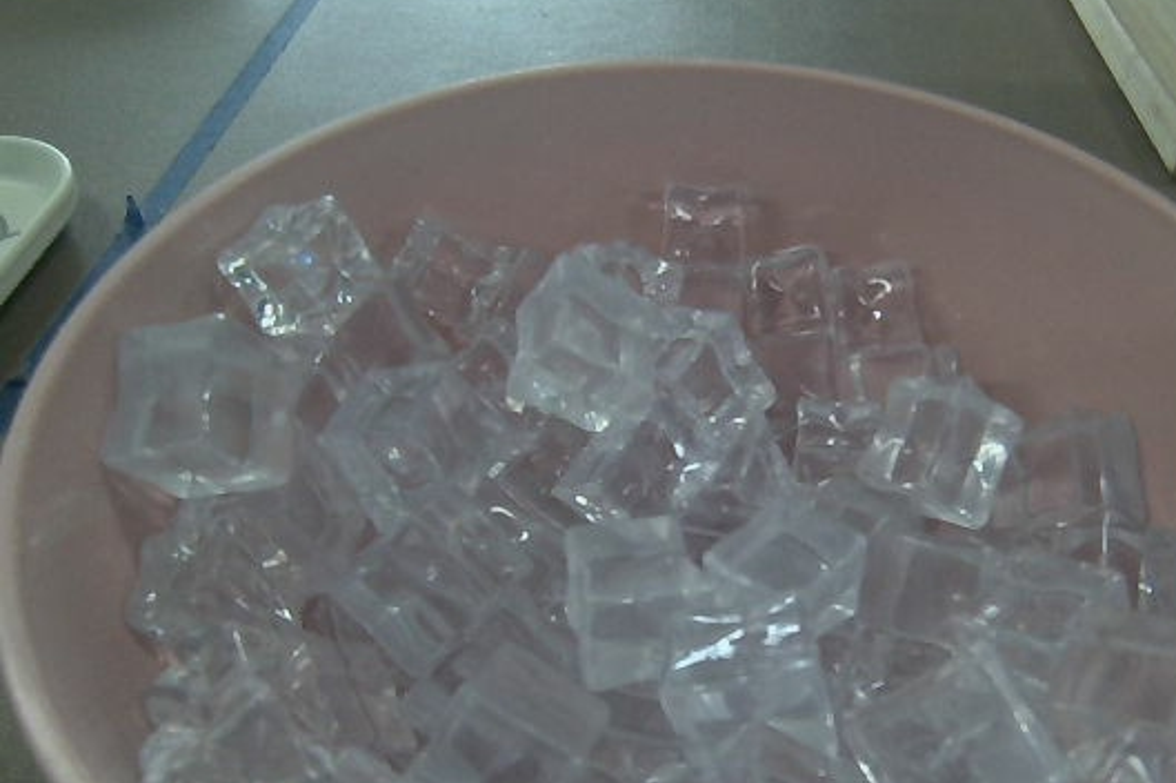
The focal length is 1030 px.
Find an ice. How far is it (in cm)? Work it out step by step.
Position in the image: (201, 423)
Endpoints: (197, 319), (197, 494)
Span in pixels = 494 − 319 = 175 px
Physical span ≈ 2.8 cm
Depth = focal length × physical span ÷ span in pixels = 1030 × 2.8 ÷ 175 = 16.5 cm
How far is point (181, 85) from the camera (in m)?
0.400
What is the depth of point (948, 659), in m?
0.171
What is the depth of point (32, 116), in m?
0.380
